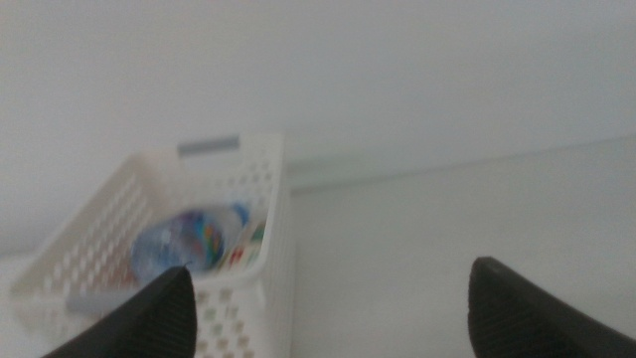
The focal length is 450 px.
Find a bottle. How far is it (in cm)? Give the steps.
Position in the image: (189, 242)
Edge pixels: (130, 253), (240, 231)
Apparent size = √((240 - 130)² + (253 - 231)²) = 112 px
Actual size ≈ 11.3 cm
Distance from the camera = focal length × actual size / apparent size = 450 × 11.3 / 112 = 45.4 cm
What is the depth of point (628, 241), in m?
0.473
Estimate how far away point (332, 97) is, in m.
0.613
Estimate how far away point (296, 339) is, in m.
0.430
